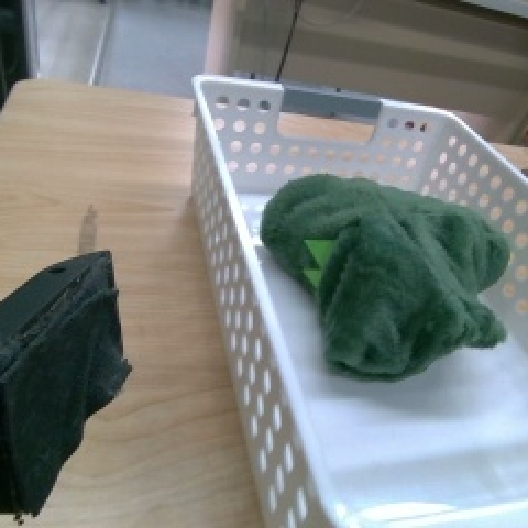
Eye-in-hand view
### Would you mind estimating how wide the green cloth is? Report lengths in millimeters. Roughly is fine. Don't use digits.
One hundred twenty-one millimetres.

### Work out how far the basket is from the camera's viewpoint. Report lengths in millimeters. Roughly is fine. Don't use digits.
Two hundred forty-two millimetres.

